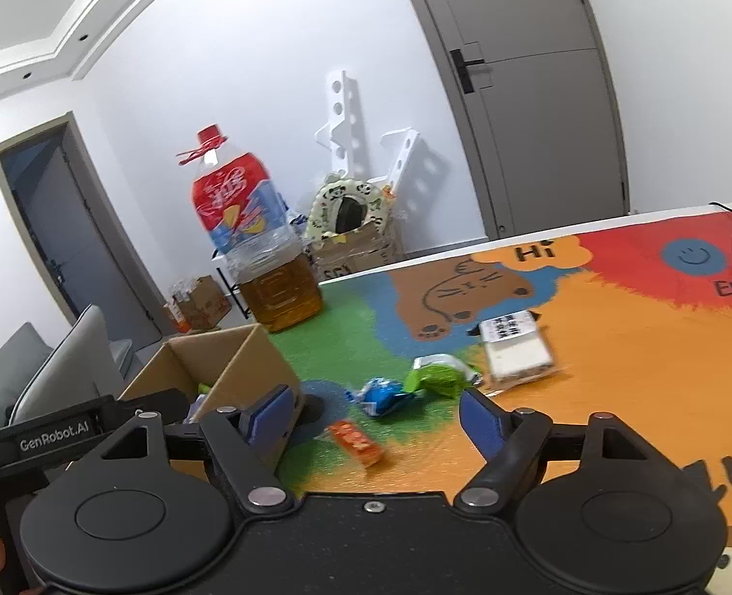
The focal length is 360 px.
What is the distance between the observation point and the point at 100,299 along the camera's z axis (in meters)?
2.426

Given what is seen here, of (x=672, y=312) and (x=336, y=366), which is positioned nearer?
(x=672, y=312)

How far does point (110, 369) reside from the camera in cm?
54.0

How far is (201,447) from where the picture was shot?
82 millimetres

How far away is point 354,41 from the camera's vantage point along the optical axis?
4.803 ft

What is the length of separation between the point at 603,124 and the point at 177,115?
7.957 ft

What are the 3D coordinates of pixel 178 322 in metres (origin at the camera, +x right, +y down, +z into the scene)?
(-1.443, 0.183, 2.527)

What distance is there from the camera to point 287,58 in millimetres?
1570

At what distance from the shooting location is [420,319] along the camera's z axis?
40.8 cm

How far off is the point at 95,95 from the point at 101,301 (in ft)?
5.459

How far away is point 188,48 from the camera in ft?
5.214

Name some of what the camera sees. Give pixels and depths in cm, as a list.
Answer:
- orange packet (357,439): 26.1 cm

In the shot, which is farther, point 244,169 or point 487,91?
point 487,91

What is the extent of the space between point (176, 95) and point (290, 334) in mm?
2125

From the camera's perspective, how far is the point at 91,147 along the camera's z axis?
6.438 ft

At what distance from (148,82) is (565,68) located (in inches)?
95.65

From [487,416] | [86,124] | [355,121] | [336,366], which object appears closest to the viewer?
[487,416]

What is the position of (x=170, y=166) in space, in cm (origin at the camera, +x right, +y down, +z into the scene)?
(-131.4, -87.9, 207.0)
